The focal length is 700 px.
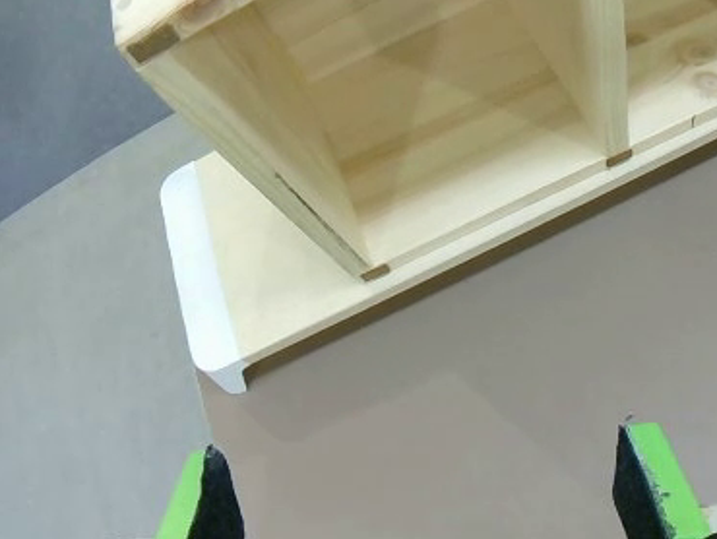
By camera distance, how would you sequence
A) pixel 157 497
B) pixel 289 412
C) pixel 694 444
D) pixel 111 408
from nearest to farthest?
1. pixel 694 444
2. pixel 289 412
3. pixel 157 497
4. pixel 111 408

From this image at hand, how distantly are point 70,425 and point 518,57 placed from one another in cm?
160.1

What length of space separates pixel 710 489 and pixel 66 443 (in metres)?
1.665

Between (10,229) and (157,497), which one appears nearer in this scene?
(157,497)

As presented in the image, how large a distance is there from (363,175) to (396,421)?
186 millimetres

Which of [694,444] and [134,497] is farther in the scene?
[134,497]

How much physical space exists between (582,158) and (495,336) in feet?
0.480

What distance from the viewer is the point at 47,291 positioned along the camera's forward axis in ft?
6.258

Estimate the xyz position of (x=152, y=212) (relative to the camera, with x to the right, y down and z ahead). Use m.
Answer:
(-0.565, -0.151, 1.859)

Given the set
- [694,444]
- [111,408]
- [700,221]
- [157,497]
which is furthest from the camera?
[111,408]

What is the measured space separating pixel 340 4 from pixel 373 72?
2.68 inches

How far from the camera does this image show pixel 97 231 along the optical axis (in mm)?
1912

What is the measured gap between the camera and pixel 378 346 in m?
0.545

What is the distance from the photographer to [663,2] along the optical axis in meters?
0.482

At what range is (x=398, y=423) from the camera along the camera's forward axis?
51.8 cm

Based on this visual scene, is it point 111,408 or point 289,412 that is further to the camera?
point 111,408

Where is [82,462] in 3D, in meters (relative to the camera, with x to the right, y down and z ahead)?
(-0.718, 0.490, 1.670)

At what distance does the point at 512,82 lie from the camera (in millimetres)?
510

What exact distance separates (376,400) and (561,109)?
25.8 centimetres

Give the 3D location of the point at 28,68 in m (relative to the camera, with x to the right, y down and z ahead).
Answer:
(-1.238, -0.715, 2.331)

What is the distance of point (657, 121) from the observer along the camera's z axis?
0.454 meters

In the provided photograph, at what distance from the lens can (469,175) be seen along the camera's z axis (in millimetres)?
493

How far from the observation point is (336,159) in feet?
1.745
